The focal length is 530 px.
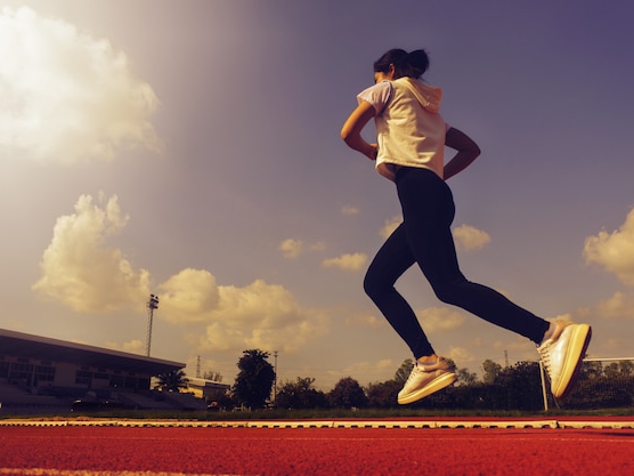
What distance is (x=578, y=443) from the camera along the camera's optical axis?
3.07 m

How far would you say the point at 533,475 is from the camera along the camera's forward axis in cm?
196

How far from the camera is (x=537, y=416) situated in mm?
12924

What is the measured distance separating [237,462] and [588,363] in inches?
944

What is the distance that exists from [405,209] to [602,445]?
1.78 m

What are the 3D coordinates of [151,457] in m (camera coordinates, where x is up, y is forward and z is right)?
(-1.09, 2.60, -0.82)

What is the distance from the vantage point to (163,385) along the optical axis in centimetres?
7843

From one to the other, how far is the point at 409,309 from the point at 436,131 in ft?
4.49

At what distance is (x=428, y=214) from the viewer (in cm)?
349

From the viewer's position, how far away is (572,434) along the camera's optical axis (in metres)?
4.17

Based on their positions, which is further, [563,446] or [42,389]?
[42,389]

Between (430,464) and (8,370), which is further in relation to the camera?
(8,370)

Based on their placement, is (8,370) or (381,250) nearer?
(381,250)

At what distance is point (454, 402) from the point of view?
37.1 m

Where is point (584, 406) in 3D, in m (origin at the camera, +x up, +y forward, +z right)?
(-8.50, 26.75, 13.47)

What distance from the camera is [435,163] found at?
12.2 ft

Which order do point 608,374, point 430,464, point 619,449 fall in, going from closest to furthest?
point 430,464 → point 619,449 → point 608,374

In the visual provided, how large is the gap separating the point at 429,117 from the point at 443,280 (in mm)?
1271

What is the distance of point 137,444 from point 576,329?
2894 mm

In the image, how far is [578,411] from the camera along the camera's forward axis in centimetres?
1521

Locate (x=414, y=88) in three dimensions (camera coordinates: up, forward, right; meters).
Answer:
(1.11, 3.93, 0.73)

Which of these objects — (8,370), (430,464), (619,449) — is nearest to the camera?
(430,464)

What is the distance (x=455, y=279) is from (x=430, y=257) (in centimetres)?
21
